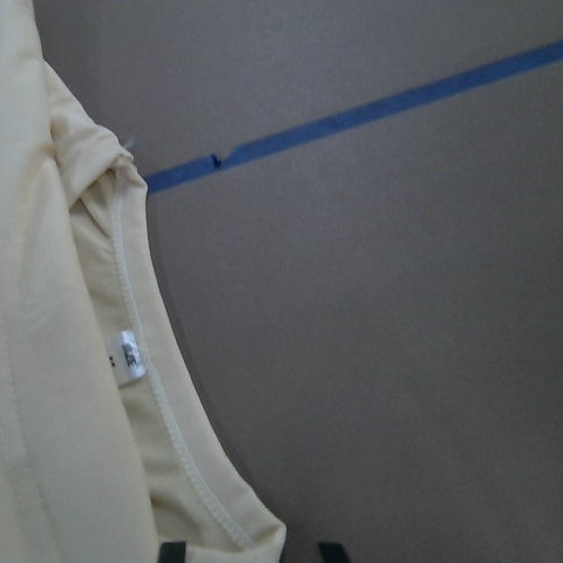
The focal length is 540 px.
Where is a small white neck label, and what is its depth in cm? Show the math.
Location: (128, 368)
Edges: (117, 334), (133, 381)
Size in pixels = sqrt((133 - 117)^2 + (381 - 334)^2) = 50 px
Actual size: about 2.0 cm
Distance from the camera = focal length * actual size / size in pixels = 540 * 2.0 / 50 = 21.6 cm
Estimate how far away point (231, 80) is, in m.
0.27
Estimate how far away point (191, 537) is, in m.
0.18
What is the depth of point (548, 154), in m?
0.23
